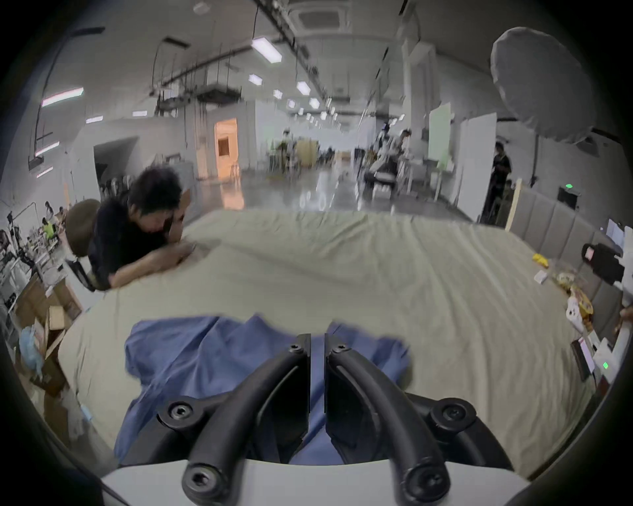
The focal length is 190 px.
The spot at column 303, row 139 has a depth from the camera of 585.7 centimetres.
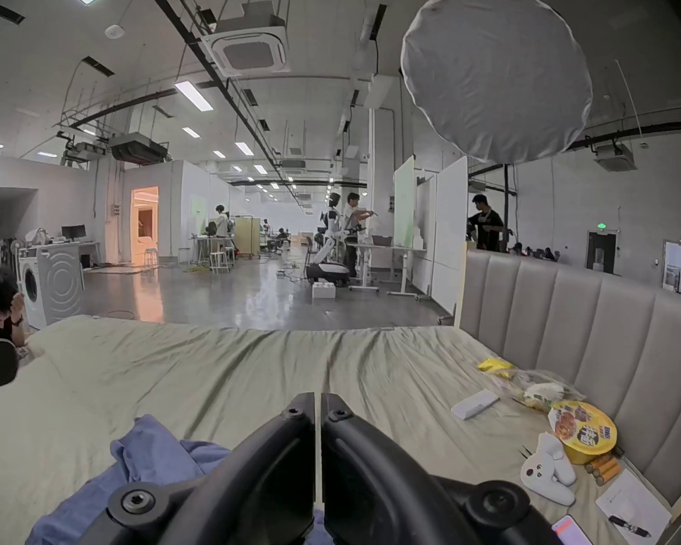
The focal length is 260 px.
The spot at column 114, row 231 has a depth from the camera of 531.9 centimetres.
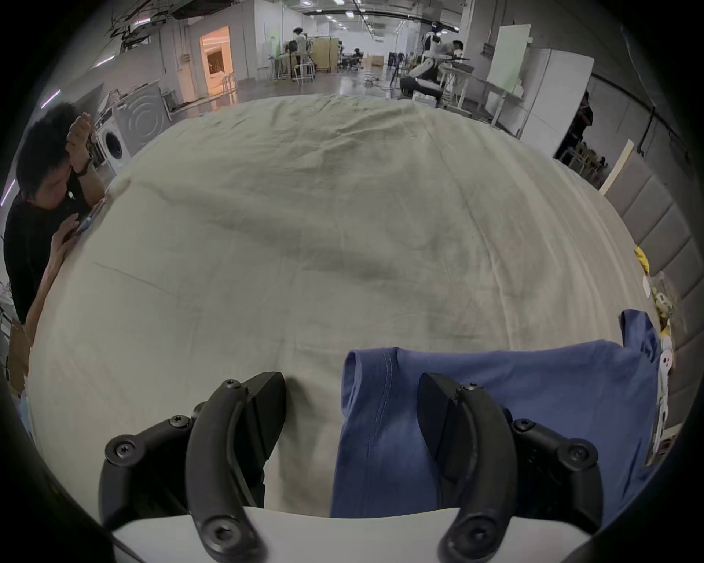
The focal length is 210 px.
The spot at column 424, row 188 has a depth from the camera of 18.2 centimetres.
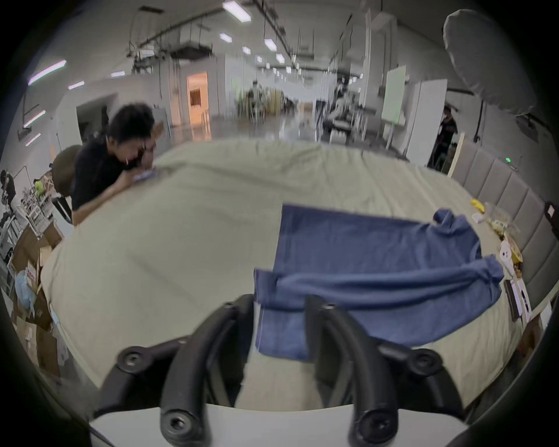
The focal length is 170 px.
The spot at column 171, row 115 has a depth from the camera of 479.3 centimetres.
